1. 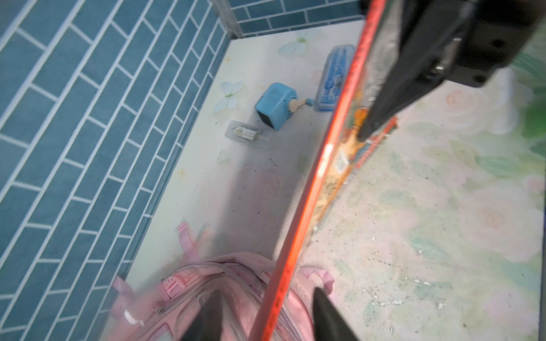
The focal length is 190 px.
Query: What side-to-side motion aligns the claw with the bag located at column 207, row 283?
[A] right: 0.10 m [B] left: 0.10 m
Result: B
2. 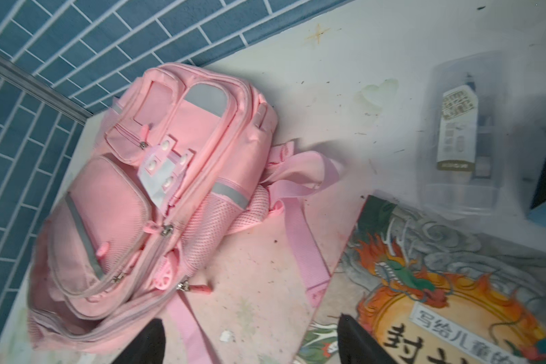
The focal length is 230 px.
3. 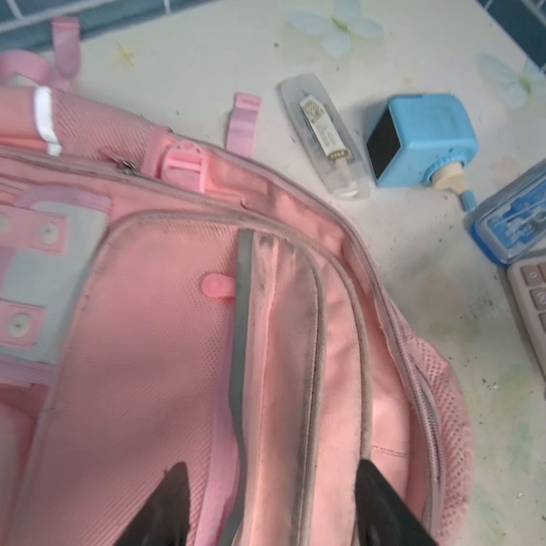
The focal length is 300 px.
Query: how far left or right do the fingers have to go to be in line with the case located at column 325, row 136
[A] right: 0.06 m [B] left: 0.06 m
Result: A
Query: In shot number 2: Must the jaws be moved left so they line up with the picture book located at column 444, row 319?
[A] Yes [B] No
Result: B
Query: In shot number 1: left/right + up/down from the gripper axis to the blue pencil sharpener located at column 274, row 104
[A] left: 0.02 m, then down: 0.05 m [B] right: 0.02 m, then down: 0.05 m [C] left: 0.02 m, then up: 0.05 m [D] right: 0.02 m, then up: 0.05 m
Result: D
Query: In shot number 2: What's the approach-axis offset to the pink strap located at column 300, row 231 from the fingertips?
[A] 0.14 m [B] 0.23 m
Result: A
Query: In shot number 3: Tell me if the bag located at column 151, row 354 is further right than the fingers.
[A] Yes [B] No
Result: B
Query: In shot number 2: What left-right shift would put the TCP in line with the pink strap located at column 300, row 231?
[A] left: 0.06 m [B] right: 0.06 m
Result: B
